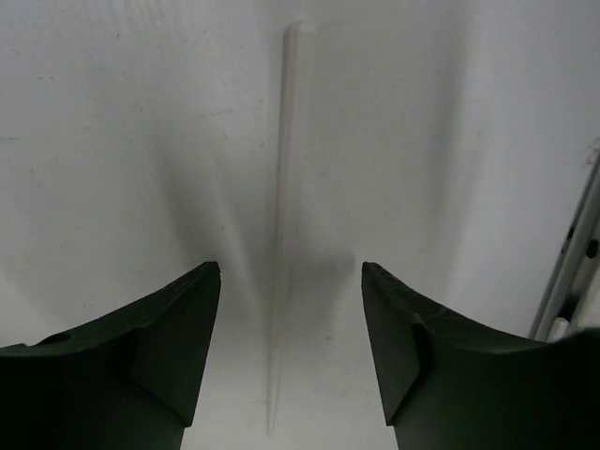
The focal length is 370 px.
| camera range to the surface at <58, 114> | 111mm. |
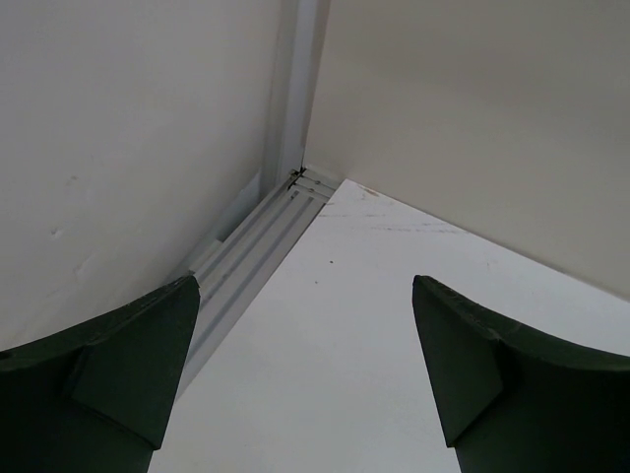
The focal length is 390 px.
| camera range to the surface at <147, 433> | 104mm. |
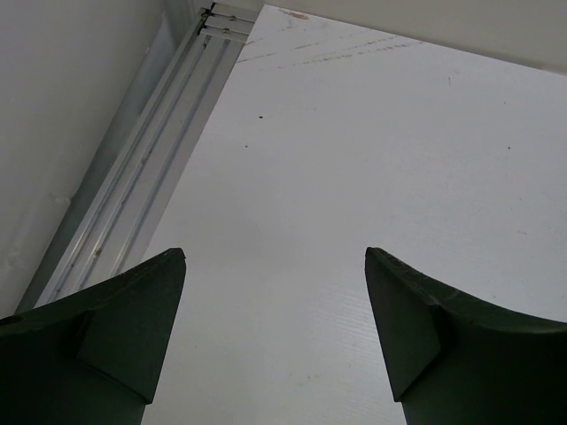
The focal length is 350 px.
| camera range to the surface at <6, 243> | 363mm. |
